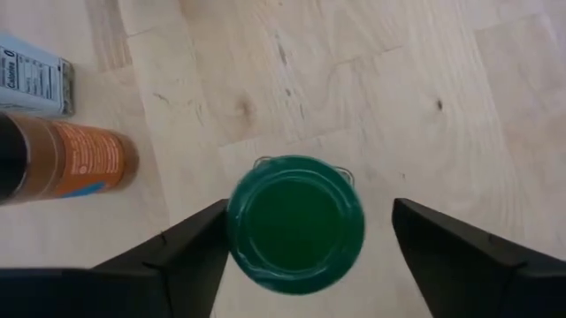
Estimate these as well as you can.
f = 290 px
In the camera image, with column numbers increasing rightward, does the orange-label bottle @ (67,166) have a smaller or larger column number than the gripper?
smaller
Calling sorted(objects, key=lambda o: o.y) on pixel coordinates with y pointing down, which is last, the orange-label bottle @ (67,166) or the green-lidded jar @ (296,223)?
the green-lidded jar
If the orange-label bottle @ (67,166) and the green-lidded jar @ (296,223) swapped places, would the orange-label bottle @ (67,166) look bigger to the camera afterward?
yes
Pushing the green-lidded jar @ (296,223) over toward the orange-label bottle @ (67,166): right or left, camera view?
left
